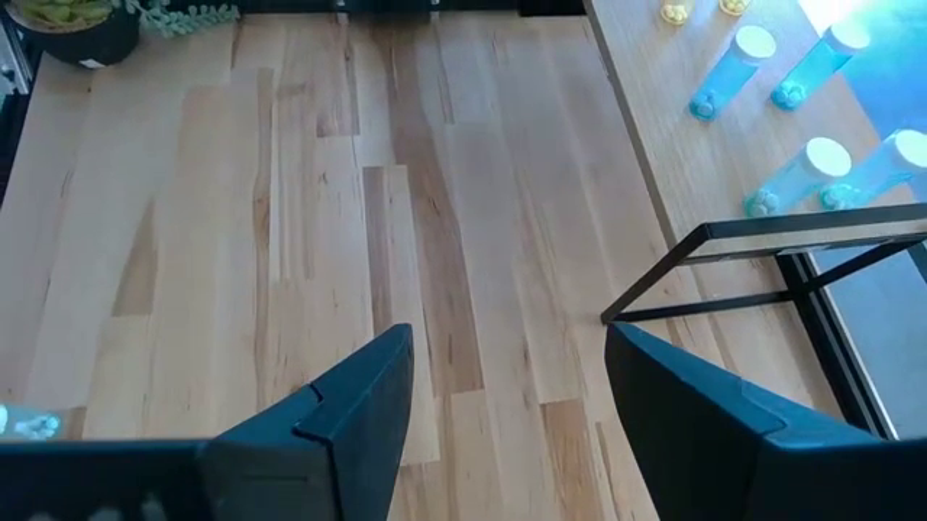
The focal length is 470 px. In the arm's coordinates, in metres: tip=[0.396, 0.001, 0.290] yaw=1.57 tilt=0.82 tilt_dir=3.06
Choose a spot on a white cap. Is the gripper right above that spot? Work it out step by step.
White cap: at (755, 42)
Going straight down, the gripper lands at: (453, 445)
Gap right in the image ≈ 0.174 m
Gap up in the image ≈ 0.221 m
Image right, in the arm's axes = (cos(yaw), sin(yaw)) = (cos(1.57), sin(1.57)) = (0.001, 1.000)
Image up, in the arm's axes = (-sin(yaw), cos(yaw)) = (-1.000, 0.001)
Move = gap right * image right + gap up * image up = 0.174 * (0.001, 1.000) + 0.221 * (-1.000, 0.001) = (-0.221, 0.174) m
New position = tip + move = (0.396, 0.001) + (-0.221, 0.174) = (0.175, 0.175) m
Distance to move = sqrt((-0.221)^2 + 0.174^2) = 0.281 m
Lined up (within 0.02 m)? 0.281 >= 0.02, so no
